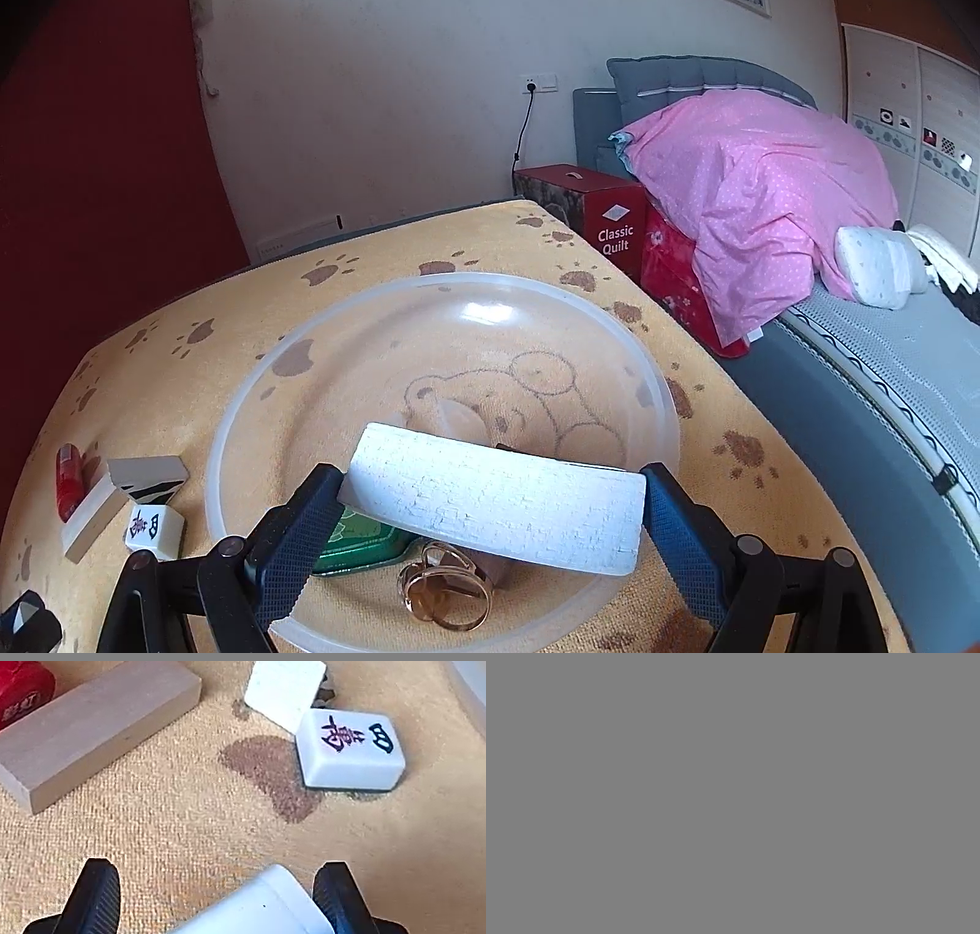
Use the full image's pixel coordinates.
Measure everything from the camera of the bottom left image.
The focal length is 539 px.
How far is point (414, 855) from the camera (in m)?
0.192
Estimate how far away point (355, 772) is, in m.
0.199
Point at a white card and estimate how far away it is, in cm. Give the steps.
Position in the image: (281, 676)
Endpoints: (252, 666), (314, 702)
Apparent span = sqrt((314 - 252)^2 + (702 - 666)^2) = 72 px
Real span ≈ 3.0 cm
Distance from the camera = focal length * real span / apparent span = 539 * 3.0 / 72 = 22.5 cm
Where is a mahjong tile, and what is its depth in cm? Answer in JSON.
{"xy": [348, 748], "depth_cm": 20.1}
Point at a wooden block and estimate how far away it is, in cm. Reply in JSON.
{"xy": [93, 730], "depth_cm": 19.1}
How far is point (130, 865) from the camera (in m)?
0.172
